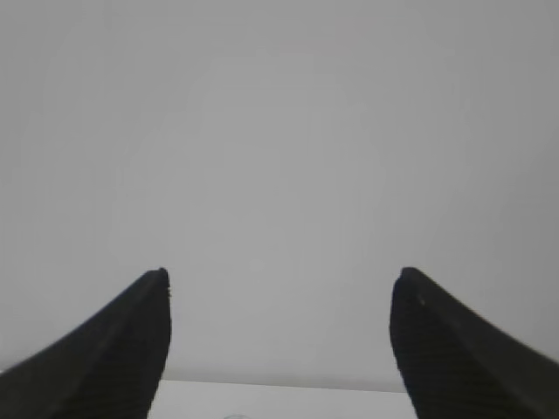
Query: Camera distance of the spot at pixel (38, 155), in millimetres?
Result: 459 mm.
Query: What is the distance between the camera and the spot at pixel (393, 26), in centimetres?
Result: 41.5 cm.
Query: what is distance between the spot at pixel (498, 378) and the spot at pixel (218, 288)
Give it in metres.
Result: 0.444 m.
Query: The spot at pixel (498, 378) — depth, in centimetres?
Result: 6.9 cm.
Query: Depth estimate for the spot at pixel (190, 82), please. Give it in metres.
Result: 0.434 m.
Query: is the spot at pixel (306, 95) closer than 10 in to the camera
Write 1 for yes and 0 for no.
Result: 0
